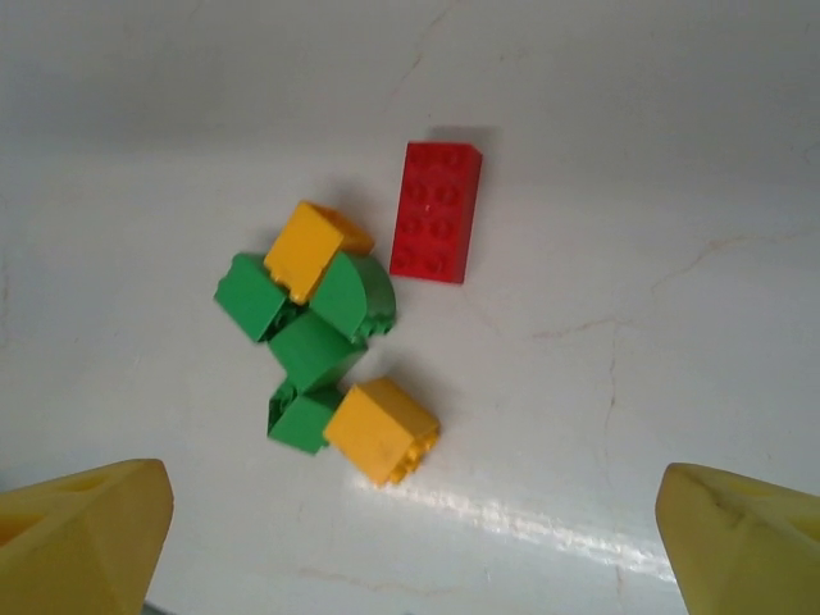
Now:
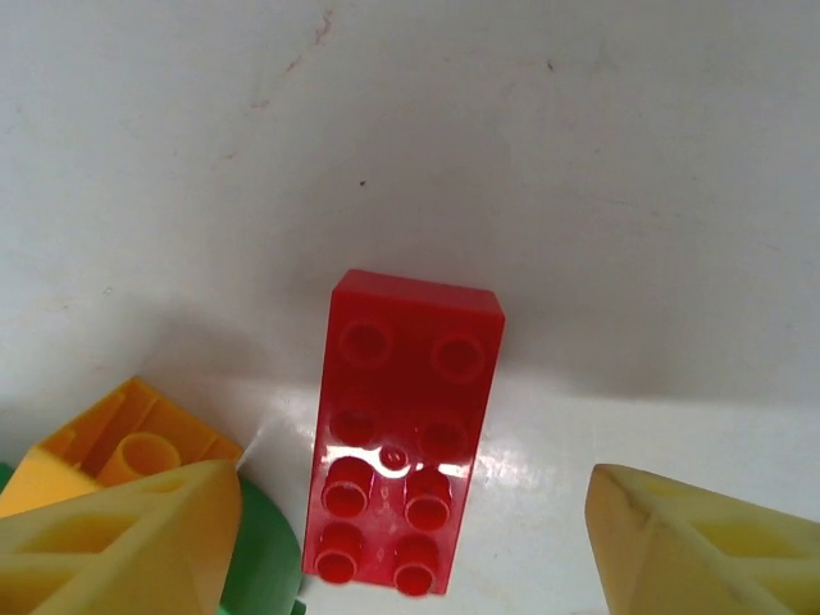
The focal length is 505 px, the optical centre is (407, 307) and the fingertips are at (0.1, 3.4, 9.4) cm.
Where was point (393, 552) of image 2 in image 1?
[424, 256]
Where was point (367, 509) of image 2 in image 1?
[414, 233]
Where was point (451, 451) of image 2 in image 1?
[449, 201]
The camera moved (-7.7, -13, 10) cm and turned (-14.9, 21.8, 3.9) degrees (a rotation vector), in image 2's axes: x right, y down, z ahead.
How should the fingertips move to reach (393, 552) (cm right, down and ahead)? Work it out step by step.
In image 1: (424, 256)
Lens distortion: small
Without the rotation = (424, 256) rotated by (14.9, -21.8, -3.9) degrees = (209, 113)
Parallax in y = 113 - 552 = -439 px
Pixels from centre = 113 - 307 = -194 px
Depth = (focal length * move down - pixels from centre * move ahead) / parallax = (505 * (-13) - (-194) * 10) / (-439) = (-6565 - (-1940)) / (-439) = -4625 / (-439) = 10.5 cm
Right of the camera = (x - centre x) * depth / focal length = (393 - 407) * 10.5 / 505 = -0.3 cm
Down from the camera = (y - centre y) * depth / focal length = (552 - 307) * 10.5 / 505 = 5.1 cm
From the fingertips = (right, down, depth) - fingertips = (-0.3, 5.1, 10.5) - (0.1, 3.4, 9.4) = (-0.4, 1.7, 1.1) cm
Between the fingers? no
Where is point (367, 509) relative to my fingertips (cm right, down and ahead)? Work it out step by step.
In image 1: (414, 233)
Lens distortion: small
Without the rotation = (414, 233) rotated by (14.9, -21.8, -3.9) degrees = (193, 84)
Parallax in y = 84 - 509 = -425 px
Pixels from centre = 84 - 307 = -223 px
Depth = (focal length * move down - pixels from centre * move ahead) / parallax = (505 * (-13) - (-223) * 10) / (-425) = (-6565 - (-2230)) / (-425) = -4335 / (-425) = 10.2 cm
Right of the camera = (x - centre x) * depth / focal length = (367 - 407) * 10.2 / 505 = -0.8 cm
Down from the camera = (y - centre y) * depth / focal length = (509 - 307) * 10.2 / 505 = 4.1 cm
From the fingertips = (right, down, depth) - fingertips = (-0.8, 4.1, 10.2) - (0.1, 3.4, 9.4) = (-0.9, 0.7, 0.8) cm
Between the fingers? maybe
